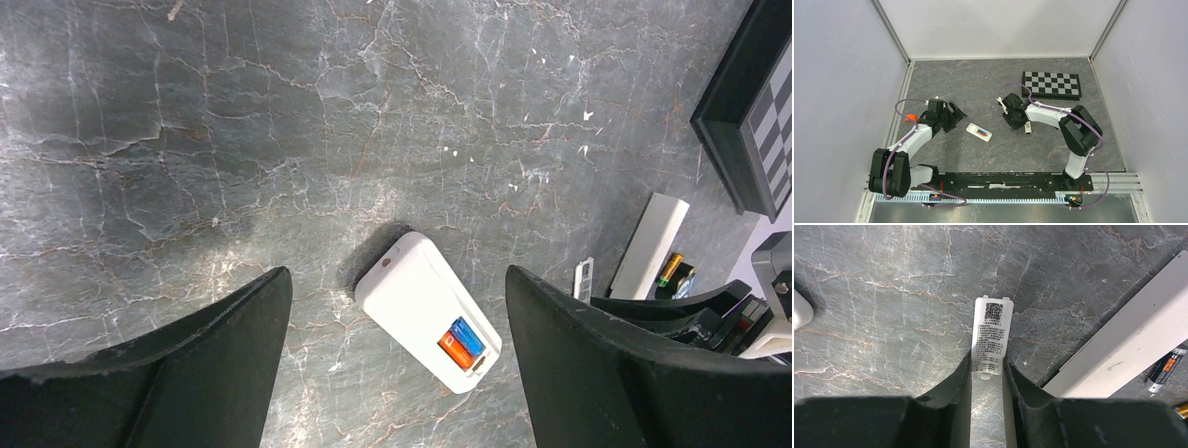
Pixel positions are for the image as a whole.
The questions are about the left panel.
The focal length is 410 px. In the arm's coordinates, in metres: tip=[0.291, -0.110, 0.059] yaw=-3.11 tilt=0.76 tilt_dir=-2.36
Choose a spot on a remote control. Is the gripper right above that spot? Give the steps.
Remote control: at (416, 299)
Spot straight below the gripper: (335, 231)
Gap right in the picture ≈ 0.034 m
Gap up in the picture ≈ -0.039 m
Picture right, in the arm's axes = (cos(yaw), sin(yaw)) = (cos(-3.11), sin(-3.11)) = (-1.000, -0.032)
Picture up, in the arm's axes = (-sin(yaw), cos(yaw)) = (0.032, -1.000)
Move = gap right × picture right + gap up × picture up = 0.034 × (-1.000, -0.032) + (-0.039) × (0.032, -1.000) = (-0.035, 0.038) m
Goal = tip + move = (0.291, -0.110) + (-0.035, 0.038) = (0.256, -0.072) m
Length of the move = √((-0.035)² + 0.038²) = 0.052 m
Lined up (within 0.02 m)? 0.052 ≥ 0.02, so no
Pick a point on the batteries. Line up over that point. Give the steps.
Batteries: at (461, 340)
Spot straight below the gripper: (335, 231)
Gap right in the picture ≈ 0.069 m
Gap up in the picture ≈ -0.083 m
Picture right, in the arm's axes = (cos(yaw), sin(yaw)) = (cos(-3.11), sin(-3.11)) = (-1.000, -0.032)
Picture up, in the arm's axes = (-sin(yaw), cos(yaw)) = (0.032, -1.000)
Move = gap right × picture right + gap up × picture up = 0.069 × (-1.000, -0.032) + (-0.083) × (0.032, -1.000) = (-0.072, 0.081) m
Goal = tip + move = (0.291, -0.110) + (-0.072, 0.081) = (0.219, -0.029) m
Length of the move = √((-0.072)² + 0.081²) = 0.108 m
Already lined up (within 0.02 m)? 0.108 ≥ 0.02, so no
